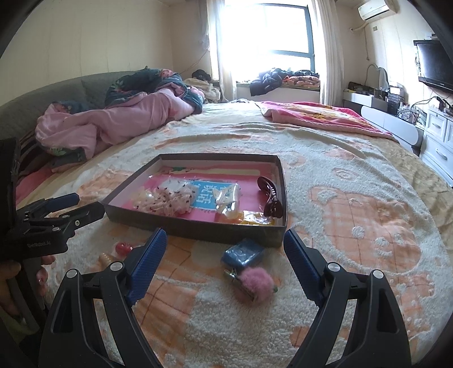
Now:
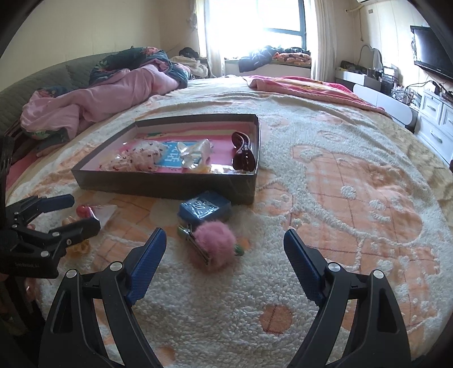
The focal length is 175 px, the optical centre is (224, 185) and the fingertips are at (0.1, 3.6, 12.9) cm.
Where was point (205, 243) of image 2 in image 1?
[252, 286]
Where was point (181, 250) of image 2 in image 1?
[226, 290]
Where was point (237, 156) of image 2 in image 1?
[267, 205]
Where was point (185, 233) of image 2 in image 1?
[231, 276]
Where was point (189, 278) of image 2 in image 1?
[236, 311]
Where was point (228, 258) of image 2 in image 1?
[267, 295]
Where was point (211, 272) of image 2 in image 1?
[253, 306]
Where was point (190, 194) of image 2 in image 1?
[229, 240]
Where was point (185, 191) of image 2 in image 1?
[225, 237]
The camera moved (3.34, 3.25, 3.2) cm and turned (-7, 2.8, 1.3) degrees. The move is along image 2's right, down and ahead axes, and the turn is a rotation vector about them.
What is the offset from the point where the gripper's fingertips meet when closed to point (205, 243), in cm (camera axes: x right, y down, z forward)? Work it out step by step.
In image 1: (252, 286)
Lens distortion: too large to triangulate
Estimated depth ~ 11.6 cm
Right of the camera ~ -1.3 cm
Down from the camera ~ 4.0 cm
From the fingertips = (right, down, depth) - fingertips = (-1.3, 4.0, 11.6) - (0.1, 3.6, 12.9) = (-1.4, 0.4, -1.3) cm
Is that point where the fingertips would close? yes
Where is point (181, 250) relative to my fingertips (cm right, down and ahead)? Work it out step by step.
In image 1: (226, 290)
Lens distortion: too large to triangulate
Estimated depth ~ 13.8 cm
Right of the camera ~ -3.7 cm
Down from the camera ~ 5.6 cm
From the fingertips = (right, down, depth) - fingertips = (-3.7, 5.6, 13.8) - (0.1, 3.6, 12.9) = (-3.8, 2.0, 0.9) cm
Is that point where the fingertips would close? no
